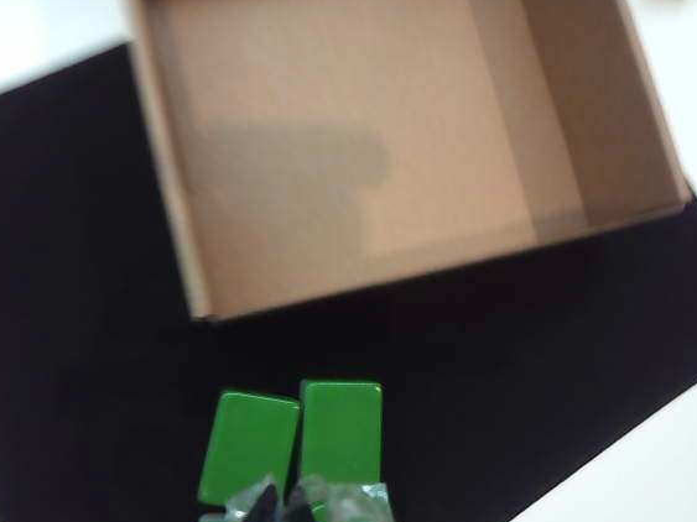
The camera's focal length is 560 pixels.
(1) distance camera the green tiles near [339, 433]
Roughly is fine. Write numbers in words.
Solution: Nine inches.
